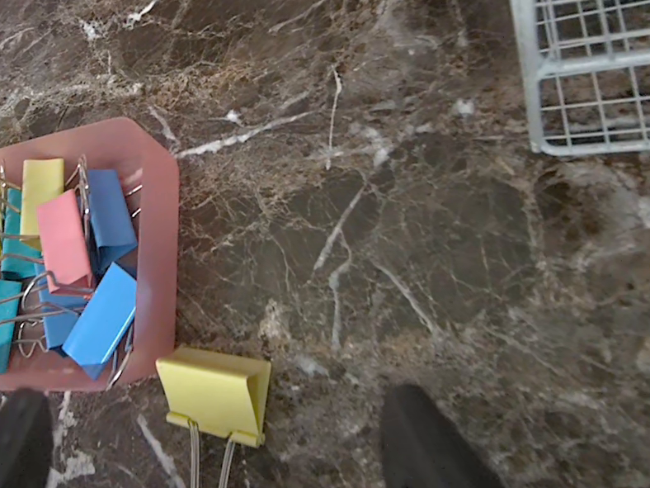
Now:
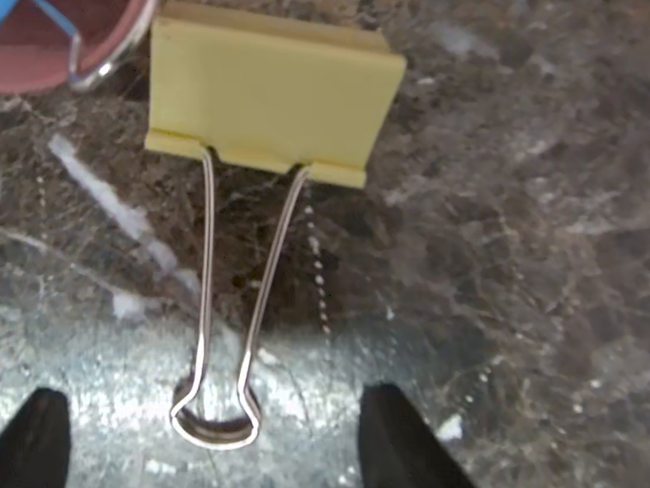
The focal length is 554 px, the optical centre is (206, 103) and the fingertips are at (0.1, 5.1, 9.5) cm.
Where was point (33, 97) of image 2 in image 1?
[132, 394]
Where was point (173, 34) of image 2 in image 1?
[164, 366]
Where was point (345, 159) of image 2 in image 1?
[249, 431]
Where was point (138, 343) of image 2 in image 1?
out of view
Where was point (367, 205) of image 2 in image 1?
[271, 461]
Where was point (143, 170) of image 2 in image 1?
[172, 434]
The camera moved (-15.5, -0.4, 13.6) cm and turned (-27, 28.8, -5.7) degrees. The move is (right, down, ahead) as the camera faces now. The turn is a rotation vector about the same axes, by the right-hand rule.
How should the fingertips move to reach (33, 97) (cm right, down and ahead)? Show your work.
In image 1: (132, 394)
Lens distortion: small
With the camera's turn undone = (132, 394) rotated by (27, -28.8, 5.7) degrees = (-193, 110)
Shift in x = -193 - 33 = -226 px
Pixels from centre = -193 - 206 = -399 px
Depth = (focal length × move right - pixels from centre × move ahead) / shift = (554 × (-15.5) - (-399) × 13.6) / (-226) = (-8587 - (-5426.4)) / (-226) = -3160.6 / (-226) = 14.0 cm
Right of the camera = (x - centre x) × depth / focal length = (33 - 206) × 14.0 / 554 = -4.4 cm
Down from the camera = (y - centre y) × depth / focal length = (97 - 103) × 14.0 / 554 = -0.2 cm
From the fingertips = (right, down, depth) - fingertips = (-4.4, -0.2, 14.0) - (0.1, 5.1, 9.5) = (-4.5, -5.3, 4.5) cm
If I closed now, would that point be between the fingertips? no
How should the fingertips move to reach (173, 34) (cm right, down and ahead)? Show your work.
In image 1: (164, 366)
Lens distortion: small
With the camera's turn undone = (164, 366) rotated by (27, -28.8, 5.7) degrees = (-154, 82)
Shift in x = -154 - 173 = -327 px
Pixels from centre = -154 - 206 = -360 px
Depth = (focal length × move right - pixels from centre × move ahead) / shift = (554 × (-15.5) - (-360) × 13.6) / (-327) = (-8587 - (-4896)) / (-327) = -3691 / (-327) = 11.3 cm
Right of the camera = (x - centre x) × depth / focal length = (173 - 206) × 11.3 / 554 = -0.7 cm
Down from the camera = (y - centre y) × depth / focal length = (34 - 103) × 11.3 / 554 = -1.4 cm
From the fingertips = (right, down, depth) - fingertips = (-0.7, -1.4, 11.3) - (0.1, 5.1, 9.5) = (-0.8, -6.5, 1.8) cm
If I closed now, would that point be between the fingertips? no
